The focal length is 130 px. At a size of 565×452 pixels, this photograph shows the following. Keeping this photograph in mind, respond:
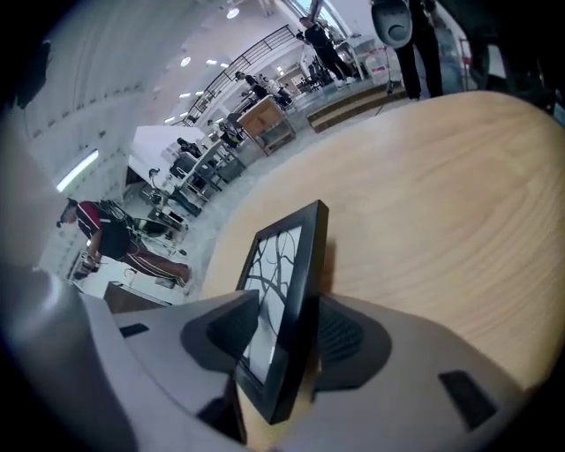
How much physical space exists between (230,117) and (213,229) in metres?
2.57

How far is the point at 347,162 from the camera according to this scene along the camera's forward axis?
0.588 feet

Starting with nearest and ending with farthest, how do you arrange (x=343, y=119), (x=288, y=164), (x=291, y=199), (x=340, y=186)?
(x=340, y=186), (x=291, y=199), (x=288, y=164), (x=343, y=119)

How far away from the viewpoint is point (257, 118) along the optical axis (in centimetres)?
155.4

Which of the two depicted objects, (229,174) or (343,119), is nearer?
(343,119)

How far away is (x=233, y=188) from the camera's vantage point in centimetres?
215.4

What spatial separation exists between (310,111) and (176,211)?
3598 mm

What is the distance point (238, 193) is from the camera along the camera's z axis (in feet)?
5.94

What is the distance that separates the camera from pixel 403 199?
0.11 meters

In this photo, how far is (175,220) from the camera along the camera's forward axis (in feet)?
9.74

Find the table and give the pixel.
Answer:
[441,195]

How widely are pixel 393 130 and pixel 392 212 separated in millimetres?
168

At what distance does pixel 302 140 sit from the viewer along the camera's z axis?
5.273 ft

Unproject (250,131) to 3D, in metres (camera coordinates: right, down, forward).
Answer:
(-0.528, -1.428, 1.700)

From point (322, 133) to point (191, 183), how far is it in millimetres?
2871

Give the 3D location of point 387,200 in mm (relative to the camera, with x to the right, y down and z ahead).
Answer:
(106, -28, 118)

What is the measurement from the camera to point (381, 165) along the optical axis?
0.463 feet

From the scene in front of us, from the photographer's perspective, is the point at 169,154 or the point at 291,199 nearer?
the point at 291,199
